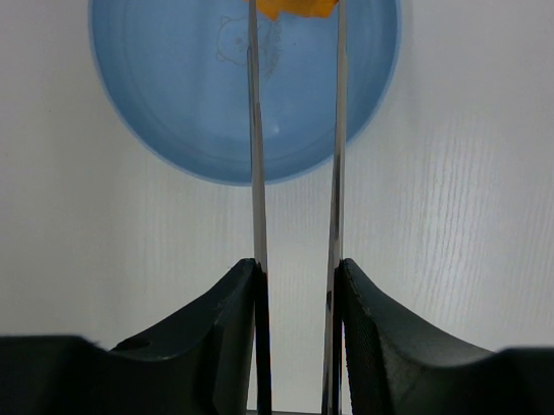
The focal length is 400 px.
How far back from the lens is the light-blue plate at x=165, y=95?
A: 13cm B: 28cm
B
the depth at point x=502, y=80?
A: 27cm B: 15cm
A
From this vantage point, how far off is point x=546, y=2?
A: 26cm B: 13cm C: 7cm D: 3cm
A
Compute the depth of point x=204, y=320 in camera coordinates.
A: 9cm B: 15cm
A
Looking at this photo, what's the depth of point x=37, y=234?
A: 31cm B: 8cm C: 63cm D: 15cm
A
How far off is point x=37, y=234 from point x=502, y=80?
A: 58cm B: 150cm C: 94cm D: 36cm
D
